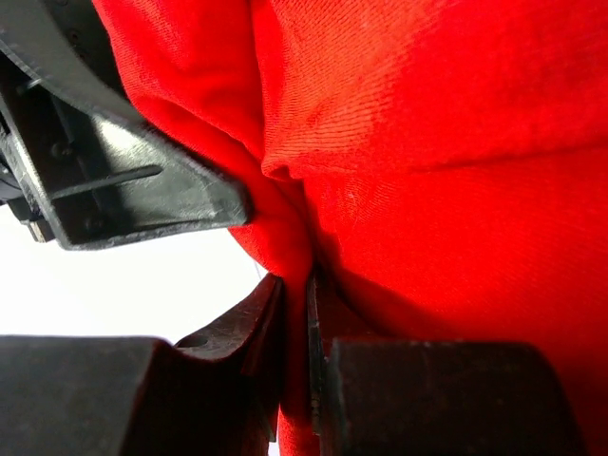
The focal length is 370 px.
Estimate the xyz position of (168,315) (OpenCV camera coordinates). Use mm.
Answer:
(-233, 146, 605)

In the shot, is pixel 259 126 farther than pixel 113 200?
No

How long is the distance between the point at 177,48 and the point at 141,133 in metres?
0.030

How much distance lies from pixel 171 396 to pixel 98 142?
127 millimetres

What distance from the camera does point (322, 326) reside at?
8.4 centimetres

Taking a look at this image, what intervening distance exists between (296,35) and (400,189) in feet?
0.157

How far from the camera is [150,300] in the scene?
1.957 feet

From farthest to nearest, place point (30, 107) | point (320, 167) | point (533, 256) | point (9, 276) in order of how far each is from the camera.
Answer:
point (9, 276) → point (30, 107) → point (320, 167) → point (533, 256)

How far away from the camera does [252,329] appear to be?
82mm

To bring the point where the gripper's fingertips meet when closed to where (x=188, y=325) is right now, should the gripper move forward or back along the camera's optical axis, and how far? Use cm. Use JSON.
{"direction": "forward", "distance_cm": 46.4}

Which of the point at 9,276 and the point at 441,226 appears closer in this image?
the point at 441,226

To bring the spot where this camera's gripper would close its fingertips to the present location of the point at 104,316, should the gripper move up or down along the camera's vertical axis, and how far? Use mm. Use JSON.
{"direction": "down", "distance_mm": 124}

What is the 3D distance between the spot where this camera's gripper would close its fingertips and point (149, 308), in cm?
52.8

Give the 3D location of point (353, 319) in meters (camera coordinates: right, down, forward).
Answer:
(0.010, 0.022, 0.089)

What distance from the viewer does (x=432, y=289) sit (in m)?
0.097

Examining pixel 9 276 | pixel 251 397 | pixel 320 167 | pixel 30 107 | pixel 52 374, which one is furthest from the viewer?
pixel 9 276

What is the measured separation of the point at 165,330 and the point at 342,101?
0.605 meters

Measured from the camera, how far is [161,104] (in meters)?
0.109

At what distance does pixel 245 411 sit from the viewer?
0.062 meters

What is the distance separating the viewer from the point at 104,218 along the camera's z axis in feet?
0.488

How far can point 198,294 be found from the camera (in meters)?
0.613

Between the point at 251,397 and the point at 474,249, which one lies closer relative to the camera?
the point at 251,397

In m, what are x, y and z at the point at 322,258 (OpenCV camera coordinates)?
(0.004, 0.012, 0.136)

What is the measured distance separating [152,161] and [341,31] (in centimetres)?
7.5

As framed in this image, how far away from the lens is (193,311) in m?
0.613

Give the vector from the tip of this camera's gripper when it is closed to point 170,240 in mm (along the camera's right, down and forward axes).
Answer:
(-221, 5, 448)

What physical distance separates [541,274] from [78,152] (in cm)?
15.5
